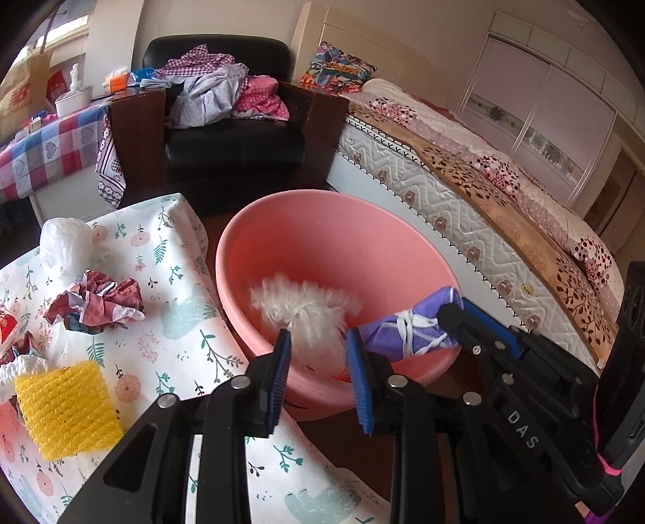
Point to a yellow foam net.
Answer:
(65, 407)

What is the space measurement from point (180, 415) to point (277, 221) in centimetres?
21.2

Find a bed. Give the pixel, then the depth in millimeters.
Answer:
(484,194), 640 millimeters

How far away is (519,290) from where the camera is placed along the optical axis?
58.8cm

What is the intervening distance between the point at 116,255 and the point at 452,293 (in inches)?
11.47

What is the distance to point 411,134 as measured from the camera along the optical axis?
0.868 metres

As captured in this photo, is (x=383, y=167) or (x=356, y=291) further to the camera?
(x=383, y=167)

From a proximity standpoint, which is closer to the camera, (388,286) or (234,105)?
(388,286)

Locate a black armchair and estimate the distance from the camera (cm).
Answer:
(234, 149), 76.1 cm

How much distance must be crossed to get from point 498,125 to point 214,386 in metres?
3.263

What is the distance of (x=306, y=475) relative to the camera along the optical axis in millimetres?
113

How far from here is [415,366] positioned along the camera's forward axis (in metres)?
0.173

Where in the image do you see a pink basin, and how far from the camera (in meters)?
(323, 242), 0.301 meters

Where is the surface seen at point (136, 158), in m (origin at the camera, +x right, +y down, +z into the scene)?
(-0.589, -0.369, 0.566)

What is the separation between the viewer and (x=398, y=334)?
16.6cm

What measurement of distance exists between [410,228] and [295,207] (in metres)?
0.132

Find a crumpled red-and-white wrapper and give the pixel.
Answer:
(101,302)

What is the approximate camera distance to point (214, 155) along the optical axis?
2.373 ft

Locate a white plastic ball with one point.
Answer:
[67,246]

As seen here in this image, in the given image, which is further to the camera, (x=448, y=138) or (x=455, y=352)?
(x=448, y=138)

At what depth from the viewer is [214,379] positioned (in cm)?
14.4

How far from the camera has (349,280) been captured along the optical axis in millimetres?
336

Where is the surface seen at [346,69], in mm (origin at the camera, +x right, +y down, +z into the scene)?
(150, -1194, 1084)
